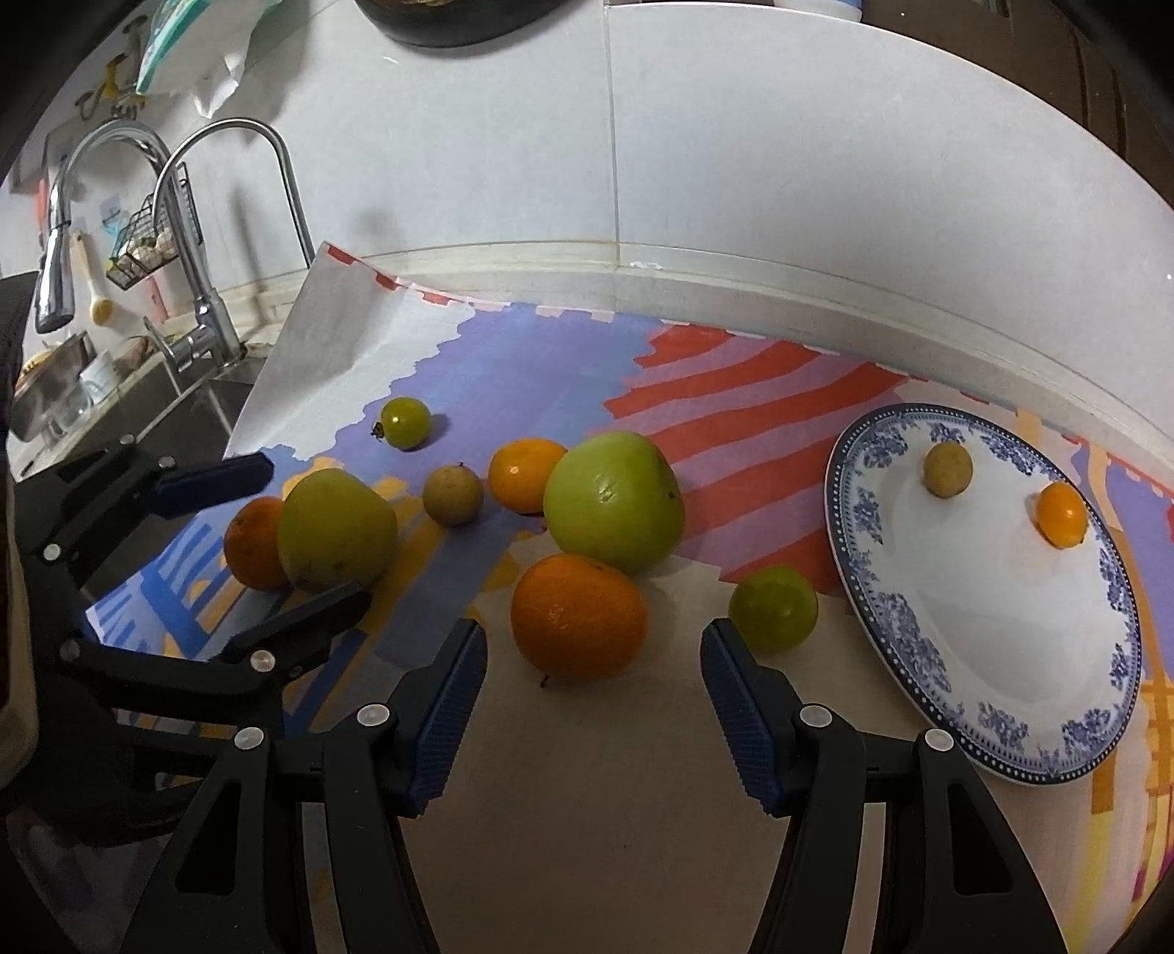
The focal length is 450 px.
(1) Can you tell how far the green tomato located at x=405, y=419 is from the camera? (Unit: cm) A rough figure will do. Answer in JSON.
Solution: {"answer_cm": 21}
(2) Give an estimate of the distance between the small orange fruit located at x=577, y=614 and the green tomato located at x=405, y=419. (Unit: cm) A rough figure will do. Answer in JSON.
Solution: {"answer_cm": 15}
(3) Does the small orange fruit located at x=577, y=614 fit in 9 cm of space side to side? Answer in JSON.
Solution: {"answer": true}
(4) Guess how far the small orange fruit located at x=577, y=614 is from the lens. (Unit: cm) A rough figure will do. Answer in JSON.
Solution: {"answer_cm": 12}
